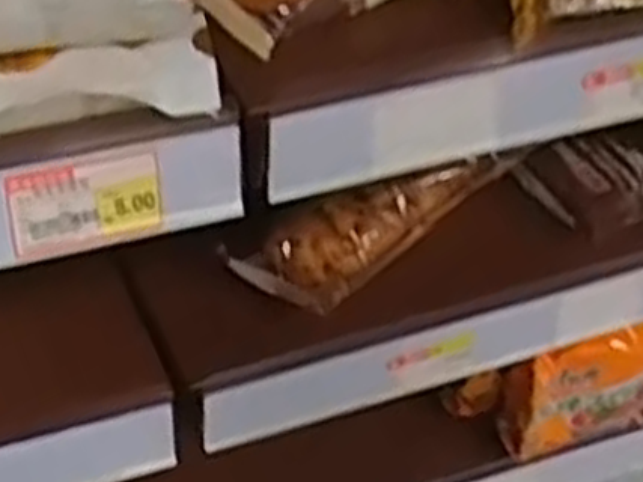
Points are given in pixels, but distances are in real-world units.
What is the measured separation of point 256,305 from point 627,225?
26.0 centimetres

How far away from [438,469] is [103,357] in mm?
453

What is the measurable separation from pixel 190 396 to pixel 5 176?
0.27 meters

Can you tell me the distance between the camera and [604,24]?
58.9cm

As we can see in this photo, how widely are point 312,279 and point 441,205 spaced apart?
0.11 metres

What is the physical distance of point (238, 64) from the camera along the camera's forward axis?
52.3 cm

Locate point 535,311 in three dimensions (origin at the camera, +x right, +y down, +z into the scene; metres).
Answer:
(0.137, 0.046, 0.777)

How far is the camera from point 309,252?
73.1cm

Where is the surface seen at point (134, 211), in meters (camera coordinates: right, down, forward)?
(-0.083, -0.013, 0.498)

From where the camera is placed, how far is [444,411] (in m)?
1.05

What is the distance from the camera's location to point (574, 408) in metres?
1.02

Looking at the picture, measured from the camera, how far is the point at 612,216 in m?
0.83

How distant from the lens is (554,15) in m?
0.57

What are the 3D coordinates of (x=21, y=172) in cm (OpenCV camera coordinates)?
(-12.5, -2.9, 46.5)

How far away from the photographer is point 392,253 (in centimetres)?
75.7

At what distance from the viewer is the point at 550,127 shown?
1.964 ft
